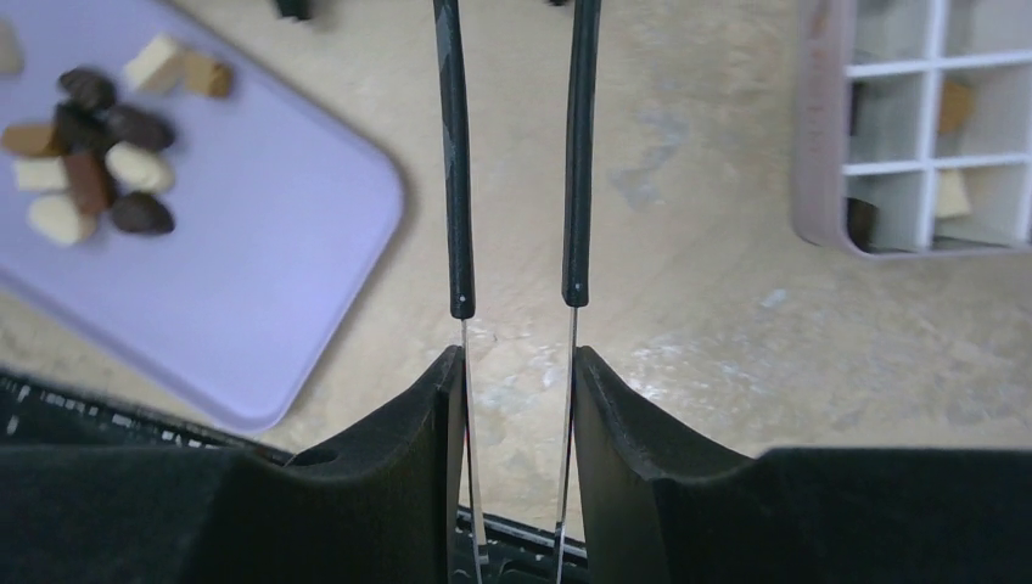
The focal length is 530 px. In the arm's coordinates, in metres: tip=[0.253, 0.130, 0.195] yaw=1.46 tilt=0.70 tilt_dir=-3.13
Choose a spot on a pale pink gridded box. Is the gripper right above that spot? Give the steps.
Pale pink gridded box: at (915, 66)
Spot straight below the gripper: (553, 266)
Offset right in the picture ≈ 0.170 m
Offset up in the picture ≈ 0.104 m
Picture right, in the arm's axes = (cos(yaw), sin(yaw)) = (cos(1.46), sin(1.46)) = (0.111, 0.994)
Picture up, in the arm's axes = (-sin(yaw), cos(yaw)) = (-0.994, 0.111)
Move = offset right × picture right + offset up × picture up = 0.170 × (0.111, 0.994) + 0.104 × (-0.994, 0.111) = (-0.085, 0.181) m
Goal = tip + move = (0.253, 0.130) + (-0.085, 0.181) = (0.168, 0.311) m
Distance to move = √((-0.085)² + 0.181²) = 0.200 m
Lined up (within 0.02 m)? 0.200 ≥ 0.02, so no
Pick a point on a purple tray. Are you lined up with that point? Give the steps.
Purple tray: at (213, 303)
Spot straight below the gripper: (553, 266)
Offset right in the picture ≈ -0.228 m
Offset up in the picture ≈ -0.027 m
Picture right, in the arm's axes = (cos(yaw), sin(yaw)) = (cos(1.46), sin(1.46)) = (0.111, 0.994)
Picture up, in the arm's axes = (-sin(yaw), cos(yaw)) = (-0.994, 0.111)
Move = offset right × picture right + offset up × picture up = -0.228 × (0.111, 0.994) + (-0.027) × (-0.994, 0.111) = (0.002, -0.230) m
Goal = tip + move = (0.253, 0.130) + (0.002, -0.230) = (0.255, -0.100) m
Distance to move = √(0.002² + (-0.230)²) = 0.230 m
Lined up (within 0.02 m)? 0.230 ≥ 0.02, so no
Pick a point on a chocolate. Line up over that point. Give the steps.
Chocolate: at (138, 127)
Spot straight below the gripper: (553, 266)
Offset right in the picture ≈ -0.249 m
Offset up in the picture ≈ 0.084 m
Picture right, in the arm's axes = (cos(yaw), sin(yaw)) = (cos(1.46), sin(1.46)) = (0.111, 0.994)
Picture up, in the arm's axes = (-sin(yaw), cos(yaw)) = (-0.994, 0.111)
Move = offset right × picture right + offset up × picture up = -0.249 × (0.111, 0.994) + 0.084 × (-0.994, 0.111) = (-0.111, -0.238) m
Goal = tip + move = (0.253, 0.130) + (-0.111, -0.238) = (0.142, -0.108) m
Distance to move = √((-0.111)² + (-0.238)²) = 0.263 m
Lined up already (within 0.02 m)? 0.263 ≥ 0.02, so no
